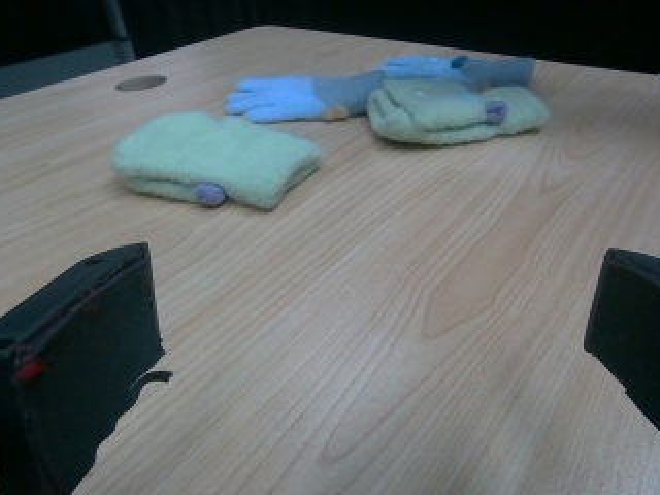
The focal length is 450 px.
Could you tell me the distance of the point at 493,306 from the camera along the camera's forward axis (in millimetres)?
177

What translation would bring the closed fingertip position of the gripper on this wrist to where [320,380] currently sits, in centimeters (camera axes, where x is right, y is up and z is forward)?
(-1.3, -3.8, 4.0)

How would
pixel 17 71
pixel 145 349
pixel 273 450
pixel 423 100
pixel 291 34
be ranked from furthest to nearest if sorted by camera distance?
pixel 17 71 → pixel 291 34 → pixel 423 100 → pixel 273 450 → pixel 145 349

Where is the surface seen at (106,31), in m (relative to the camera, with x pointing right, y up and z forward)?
(-0.796, 0.767, 1.583)

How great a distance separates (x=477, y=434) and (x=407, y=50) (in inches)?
17.59

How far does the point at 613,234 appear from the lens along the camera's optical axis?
0.209 meters

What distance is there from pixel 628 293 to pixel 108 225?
235mm

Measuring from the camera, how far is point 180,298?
190mm

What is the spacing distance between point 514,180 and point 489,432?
163 millimetres

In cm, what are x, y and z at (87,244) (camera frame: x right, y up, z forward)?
(-12.3, 0.2, 22.6)

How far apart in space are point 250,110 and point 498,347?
0.265 m

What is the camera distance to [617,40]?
0.441 meters

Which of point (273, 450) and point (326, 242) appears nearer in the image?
point (273, 450)

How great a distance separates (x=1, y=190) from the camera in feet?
0.911

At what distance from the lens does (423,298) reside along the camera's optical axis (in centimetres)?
18.3

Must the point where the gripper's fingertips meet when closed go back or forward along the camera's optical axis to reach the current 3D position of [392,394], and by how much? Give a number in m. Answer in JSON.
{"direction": "forward", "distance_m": 0.034}

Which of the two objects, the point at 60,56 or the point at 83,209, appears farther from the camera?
the point at 60,56

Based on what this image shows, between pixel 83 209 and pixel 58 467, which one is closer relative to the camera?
pixel 58 467

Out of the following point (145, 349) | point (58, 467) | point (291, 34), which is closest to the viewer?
point (58, 467)

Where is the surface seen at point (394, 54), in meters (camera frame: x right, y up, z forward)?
(0.069, 0.205, 0.474)

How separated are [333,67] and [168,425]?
1.292ft

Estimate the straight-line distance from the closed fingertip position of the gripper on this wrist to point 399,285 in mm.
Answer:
79

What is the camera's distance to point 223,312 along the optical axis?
0.182 m

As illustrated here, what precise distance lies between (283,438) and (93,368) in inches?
3.24

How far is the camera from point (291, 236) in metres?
0.222

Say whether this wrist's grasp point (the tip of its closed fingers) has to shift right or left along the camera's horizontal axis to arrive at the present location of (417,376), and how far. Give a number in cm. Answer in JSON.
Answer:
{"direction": "right", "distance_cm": 2.0}

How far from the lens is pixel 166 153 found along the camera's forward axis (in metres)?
0.255
